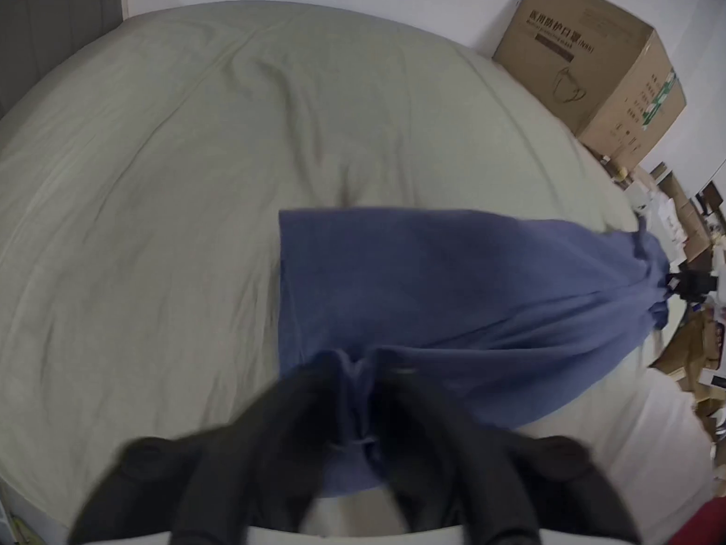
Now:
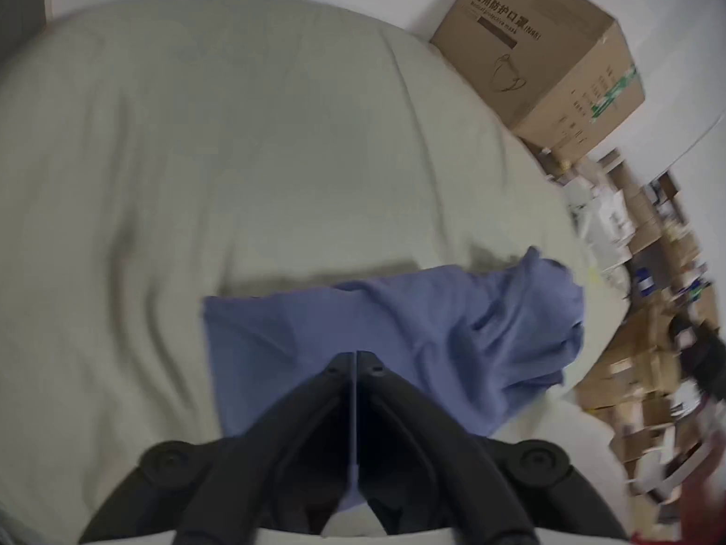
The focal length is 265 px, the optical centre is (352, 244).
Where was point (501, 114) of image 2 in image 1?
[567, 123]
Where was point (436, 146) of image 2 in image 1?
[528, 137]
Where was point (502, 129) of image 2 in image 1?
[571, 136]
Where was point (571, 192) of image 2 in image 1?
[632, 194]
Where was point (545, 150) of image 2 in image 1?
[605, 158]
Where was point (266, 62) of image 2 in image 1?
[373, 56]
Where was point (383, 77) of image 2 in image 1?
[470, 81]
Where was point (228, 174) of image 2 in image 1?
[382, 123]
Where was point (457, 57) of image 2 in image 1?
[521, 71]
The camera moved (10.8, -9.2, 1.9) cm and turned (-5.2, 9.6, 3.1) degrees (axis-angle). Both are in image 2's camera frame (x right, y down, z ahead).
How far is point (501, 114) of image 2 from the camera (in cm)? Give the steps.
Match in image 1: (567, 123)
Lens distortion: too large to triangulate
Depth by eye ≈ 66.0 cm
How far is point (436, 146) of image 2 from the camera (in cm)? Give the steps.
Match in image 1: (528, 137)
Lens distortion: too large to triangulate
Depth by eye ≈ 41.4 cm
